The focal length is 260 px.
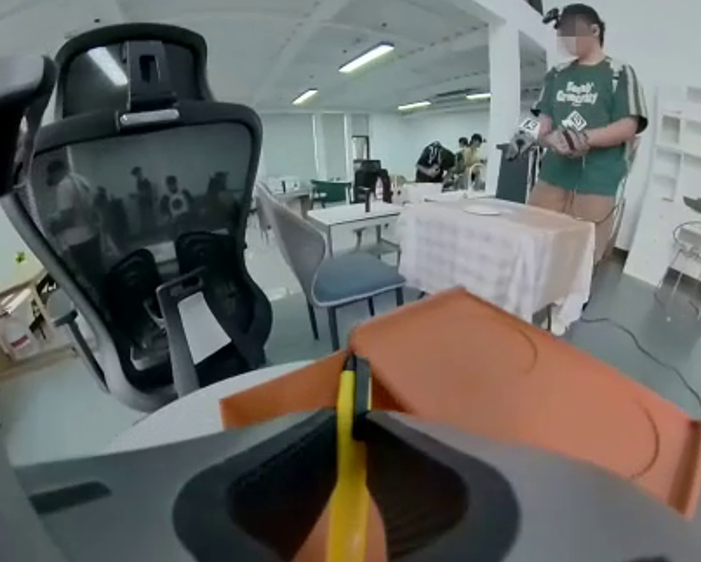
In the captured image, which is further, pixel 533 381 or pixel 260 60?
pixel 260 60

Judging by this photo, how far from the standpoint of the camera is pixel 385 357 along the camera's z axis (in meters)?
0.187

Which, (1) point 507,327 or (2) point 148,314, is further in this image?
(2) point 148,314

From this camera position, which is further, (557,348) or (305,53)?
(305,53)

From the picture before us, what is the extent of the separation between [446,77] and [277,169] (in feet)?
11.042

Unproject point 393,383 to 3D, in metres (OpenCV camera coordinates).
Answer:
(0.029, 0.068, 0.166)

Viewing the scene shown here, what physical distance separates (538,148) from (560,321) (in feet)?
4.477

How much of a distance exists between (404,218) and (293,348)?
0.850 metres

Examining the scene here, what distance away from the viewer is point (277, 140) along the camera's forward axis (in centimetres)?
444.1

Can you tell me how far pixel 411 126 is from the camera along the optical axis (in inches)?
174.30

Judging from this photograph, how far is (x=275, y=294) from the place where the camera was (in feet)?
6.126

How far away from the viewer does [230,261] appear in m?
0.655

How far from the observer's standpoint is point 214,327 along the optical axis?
0.571 m

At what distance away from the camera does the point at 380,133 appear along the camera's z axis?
14.733ft

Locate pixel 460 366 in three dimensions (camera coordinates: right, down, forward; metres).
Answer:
(0.078, 0.061, 0.172)

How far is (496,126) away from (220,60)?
3457 millimetres

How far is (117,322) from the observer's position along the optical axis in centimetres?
45.3

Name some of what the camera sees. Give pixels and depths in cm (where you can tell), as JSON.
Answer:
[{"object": "green shirt", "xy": [580, 103]}, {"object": "box", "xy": [547, 388], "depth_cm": 14.1}, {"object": "utility knife", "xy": [341, 512]}]
